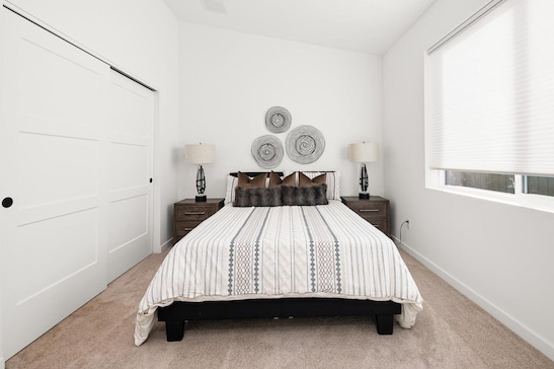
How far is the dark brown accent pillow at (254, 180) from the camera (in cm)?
327.0
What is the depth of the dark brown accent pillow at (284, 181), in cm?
338.3
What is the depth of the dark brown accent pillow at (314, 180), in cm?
337.5
